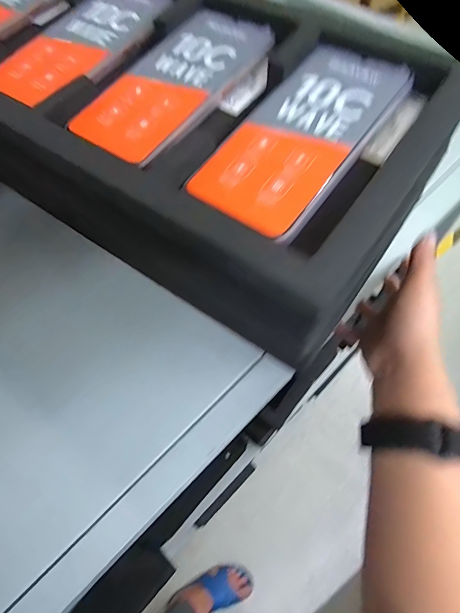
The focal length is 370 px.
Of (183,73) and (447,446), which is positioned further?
(183,73)

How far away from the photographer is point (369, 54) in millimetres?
268

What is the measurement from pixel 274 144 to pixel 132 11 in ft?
0.680

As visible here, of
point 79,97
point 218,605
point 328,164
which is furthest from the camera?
point 218,605

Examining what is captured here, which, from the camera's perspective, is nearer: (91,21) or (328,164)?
(328,164)

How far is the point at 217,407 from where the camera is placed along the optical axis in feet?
1.140

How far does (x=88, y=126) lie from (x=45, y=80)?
7.9 centimetres

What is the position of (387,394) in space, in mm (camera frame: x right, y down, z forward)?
(115, 65, 267)

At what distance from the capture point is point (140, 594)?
595 mm

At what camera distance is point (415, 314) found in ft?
0.885

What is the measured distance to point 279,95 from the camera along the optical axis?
0.852 ft

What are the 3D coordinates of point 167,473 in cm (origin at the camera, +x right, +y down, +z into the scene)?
(-5.6, 14.8, 32.5)

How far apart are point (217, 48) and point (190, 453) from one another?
1.120 feet

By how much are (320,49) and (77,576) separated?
45.2 cm

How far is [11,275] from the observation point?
48.7 centimetres

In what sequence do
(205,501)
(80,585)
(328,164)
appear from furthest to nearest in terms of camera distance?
(205,501) > (80,585) > (328,164)

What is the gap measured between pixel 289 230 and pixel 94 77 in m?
0.218

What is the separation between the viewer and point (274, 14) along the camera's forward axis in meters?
0.294

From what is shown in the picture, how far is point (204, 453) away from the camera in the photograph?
0.329m

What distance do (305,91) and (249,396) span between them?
25.7cm

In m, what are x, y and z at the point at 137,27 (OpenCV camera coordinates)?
(-0.079, -0.239, 0.312)

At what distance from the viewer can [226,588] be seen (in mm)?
1042

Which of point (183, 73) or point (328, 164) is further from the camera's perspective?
point (183, 73)
